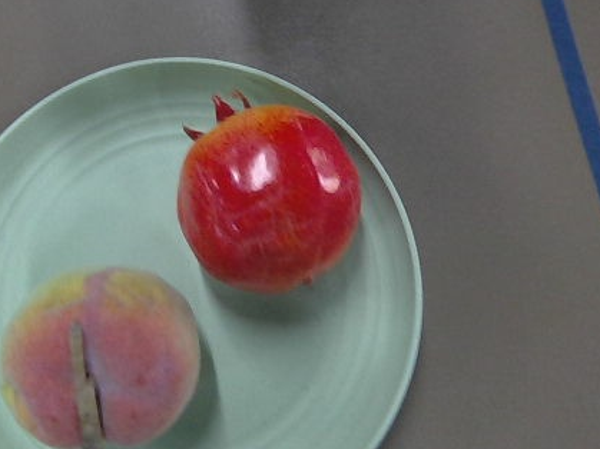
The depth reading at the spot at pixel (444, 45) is 32.7 cm.
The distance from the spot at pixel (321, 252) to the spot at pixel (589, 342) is 13.7 cm.
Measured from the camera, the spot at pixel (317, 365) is 30.8 cm away.
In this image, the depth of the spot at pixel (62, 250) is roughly 31.8 cm.
